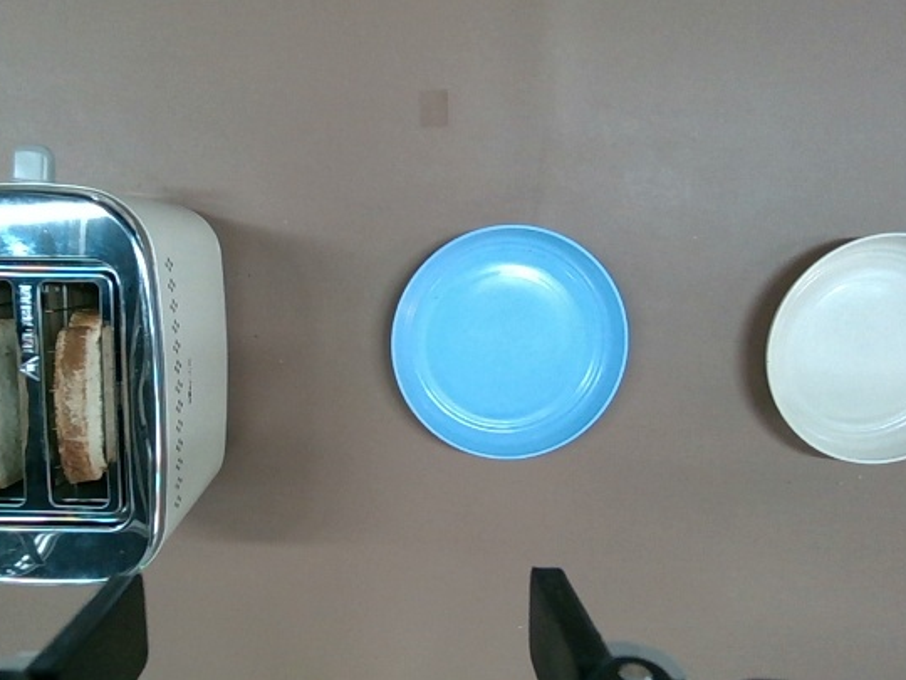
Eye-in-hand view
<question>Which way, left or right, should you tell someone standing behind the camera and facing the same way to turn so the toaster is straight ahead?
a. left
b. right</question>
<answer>a</answer>
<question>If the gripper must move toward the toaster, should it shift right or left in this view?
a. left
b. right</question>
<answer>a</answer>
